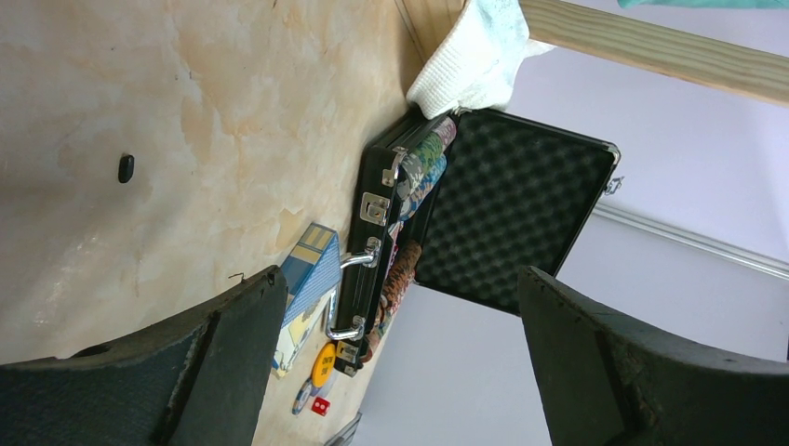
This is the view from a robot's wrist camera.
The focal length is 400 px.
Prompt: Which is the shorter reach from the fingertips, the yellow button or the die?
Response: the yellow button

